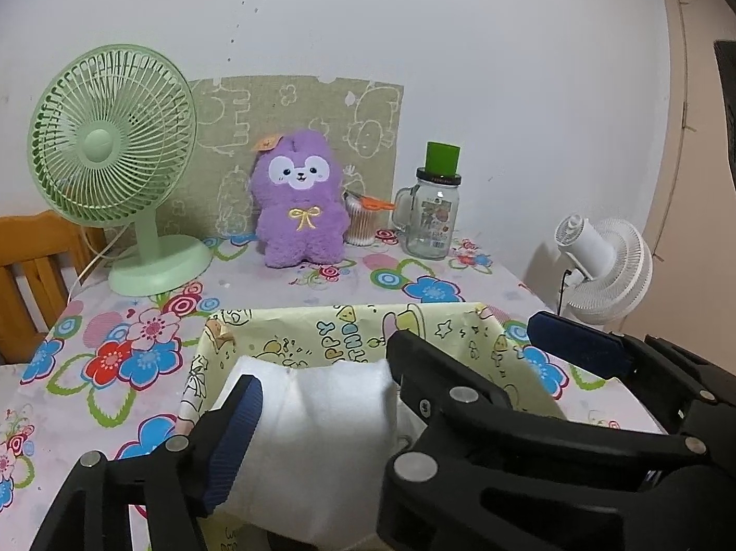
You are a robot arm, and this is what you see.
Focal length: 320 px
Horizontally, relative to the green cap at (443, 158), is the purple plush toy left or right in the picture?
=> Left.
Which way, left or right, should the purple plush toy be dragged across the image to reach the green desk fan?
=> Left.
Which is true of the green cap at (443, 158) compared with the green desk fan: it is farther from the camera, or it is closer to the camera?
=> Farther.
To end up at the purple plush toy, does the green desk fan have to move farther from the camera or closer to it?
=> Farther.
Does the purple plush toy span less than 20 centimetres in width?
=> Yes.
